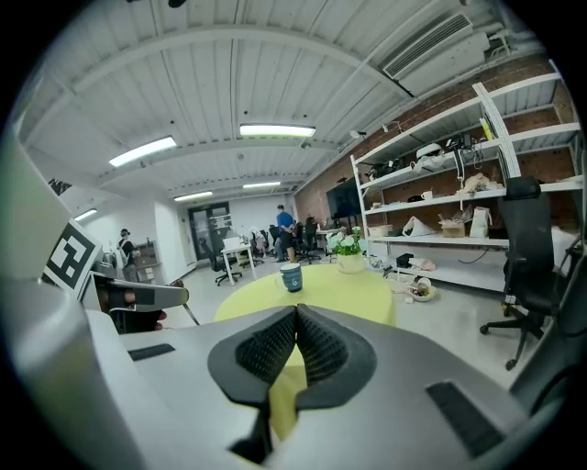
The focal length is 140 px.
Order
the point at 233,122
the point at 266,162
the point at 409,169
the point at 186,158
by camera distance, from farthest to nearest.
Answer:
the point at 266,162 > the point at 186,158 > the point at 233,122 > the point at 409,169

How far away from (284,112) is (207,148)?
1766mm

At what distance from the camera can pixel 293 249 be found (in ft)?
13.207

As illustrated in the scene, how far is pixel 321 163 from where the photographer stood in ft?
14.822

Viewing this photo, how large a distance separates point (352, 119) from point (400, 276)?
3.254 m

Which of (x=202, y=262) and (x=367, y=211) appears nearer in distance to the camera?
(x=367, y=211)

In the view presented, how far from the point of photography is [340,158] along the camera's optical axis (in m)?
3.526

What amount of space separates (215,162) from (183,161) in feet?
2.800

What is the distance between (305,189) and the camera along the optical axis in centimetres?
589.1

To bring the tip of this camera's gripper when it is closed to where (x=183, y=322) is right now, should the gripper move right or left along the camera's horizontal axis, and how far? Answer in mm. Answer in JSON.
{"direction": "left", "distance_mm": 1778}

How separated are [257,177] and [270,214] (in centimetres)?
197.6

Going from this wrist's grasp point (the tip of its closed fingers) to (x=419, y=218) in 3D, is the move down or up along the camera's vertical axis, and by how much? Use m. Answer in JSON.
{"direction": "up", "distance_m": 0.362}

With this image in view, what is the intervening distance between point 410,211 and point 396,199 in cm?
36.5

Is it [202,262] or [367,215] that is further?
[202,262]

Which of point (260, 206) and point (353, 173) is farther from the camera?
point (260, 206)

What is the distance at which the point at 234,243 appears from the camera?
313.3cm

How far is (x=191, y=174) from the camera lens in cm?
339.6

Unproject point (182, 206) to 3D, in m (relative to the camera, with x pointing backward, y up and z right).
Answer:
(-5.191, 1.369, -5.096)

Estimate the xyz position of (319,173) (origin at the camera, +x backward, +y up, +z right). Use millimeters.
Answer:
(-4481, 2176, 828)

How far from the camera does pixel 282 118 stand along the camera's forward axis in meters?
2.249

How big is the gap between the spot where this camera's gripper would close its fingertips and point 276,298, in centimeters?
43.8

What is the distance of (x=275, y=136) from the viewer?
2790 millimetres

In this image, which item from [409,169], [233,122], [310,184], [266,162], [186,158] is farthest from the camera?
[310,184]

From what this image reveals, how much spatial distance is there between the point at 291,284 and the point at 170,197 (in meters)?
6.178

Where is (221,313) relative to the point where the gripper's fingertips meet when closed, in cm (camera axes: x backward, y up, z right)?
(-32.2, -22.6, -26.1)

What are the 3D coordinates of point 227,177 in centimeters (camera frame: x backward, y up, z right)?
(-432.7, 204.4, -238.6)

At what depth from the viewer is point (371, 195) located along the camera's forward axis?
2.702 meters
